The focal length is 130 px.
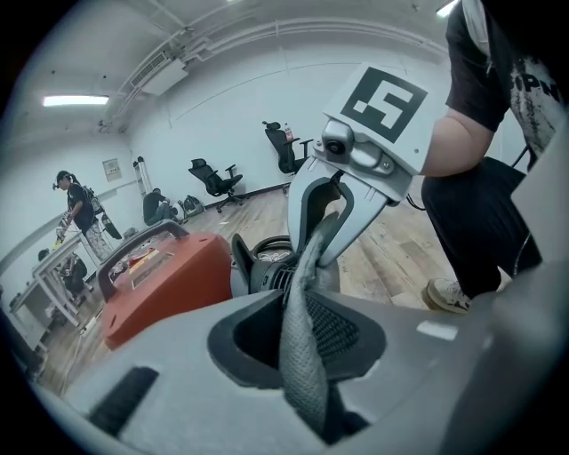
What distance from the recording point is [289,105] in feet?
6.015

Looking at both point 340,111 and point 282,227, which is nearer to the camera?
point 340,111

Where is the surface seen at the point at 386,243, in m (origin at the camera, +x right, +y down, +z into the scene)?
(0.521, 0.099, 0.629)

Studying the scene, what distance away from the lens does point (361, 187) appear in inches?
4.47

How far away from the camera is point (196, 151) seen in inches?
85.38

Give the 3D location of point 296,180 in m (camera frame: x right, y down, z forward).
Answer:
(0.008, -0.049, 0.143)

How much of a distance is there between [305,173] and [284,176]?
2.447 metres

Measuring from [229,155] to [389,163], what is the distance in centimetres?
276.7

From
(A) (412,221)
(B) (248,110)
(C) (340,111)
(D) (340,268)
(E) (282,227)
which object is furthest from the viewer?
(B) (248,110)

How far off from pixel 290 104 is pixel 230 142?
1254mm

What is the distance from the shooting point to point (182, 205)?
2.531 meters

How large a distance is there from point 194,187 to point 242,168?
121.9 cm

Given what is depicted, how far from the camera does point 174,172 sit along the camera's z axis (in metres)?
2.338

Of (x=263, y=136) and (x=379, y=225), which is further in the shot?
(x=263, y=136)

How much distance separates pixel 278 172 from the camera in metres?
2.394

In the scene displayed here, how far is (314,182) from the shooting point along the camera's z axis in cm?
13.5

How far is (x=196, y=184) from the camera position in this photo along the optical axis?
2.474m
